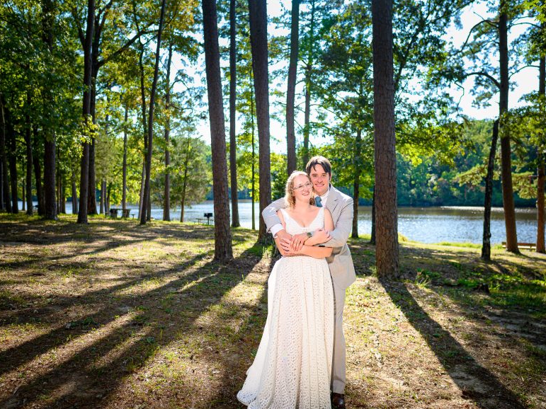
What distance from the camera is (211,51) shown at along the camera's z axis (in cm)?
1020

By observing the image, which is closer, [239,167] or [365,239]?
[365,239]

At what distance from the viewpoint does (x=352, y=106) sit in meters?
19.3

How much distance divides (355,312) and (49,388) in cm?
472

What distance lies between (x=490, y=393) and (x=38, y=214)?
916 inches

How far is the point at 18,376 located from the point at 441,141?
18337 mm

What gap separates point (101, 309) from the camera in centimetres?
614

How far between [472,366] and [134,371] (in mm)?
4015

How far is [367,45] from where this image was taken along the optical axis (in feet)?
57.1

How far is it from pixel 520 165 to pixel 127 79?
21455mm

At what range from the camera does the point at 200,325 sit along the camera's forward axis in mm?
5728

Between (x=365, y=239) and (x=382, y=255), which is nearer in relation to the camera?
(x=382, y=255)

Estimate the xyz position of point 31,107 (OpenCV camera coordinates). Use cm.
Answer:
(-714, -290, 1149)

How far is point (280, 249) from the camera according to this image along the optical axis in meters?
3.36

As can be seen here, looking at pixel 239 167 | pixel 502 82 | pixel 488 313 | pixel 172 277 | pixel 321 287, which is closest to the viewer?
pixel 321 287

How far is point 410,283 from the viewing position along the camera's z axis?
8.87 metres

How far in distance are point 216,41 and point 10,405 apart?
363 inches

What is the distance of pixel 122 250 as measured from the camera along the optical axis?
11.5m

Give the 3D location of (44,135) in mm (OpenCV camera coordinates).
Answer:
(-7722, -2359, 13138)

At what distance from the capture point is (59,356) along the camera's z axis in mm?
4449

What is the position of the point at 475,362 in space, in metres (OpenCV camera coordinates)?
(2.58, 2.02, 4.49)

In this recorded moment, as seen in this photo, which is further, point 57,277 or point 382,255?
point 382,255

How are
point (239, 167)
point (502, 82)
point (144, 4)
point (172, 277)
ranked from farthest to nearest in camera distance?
point (239, 167), point (144, 4), point (502, 82), point (172, 277)
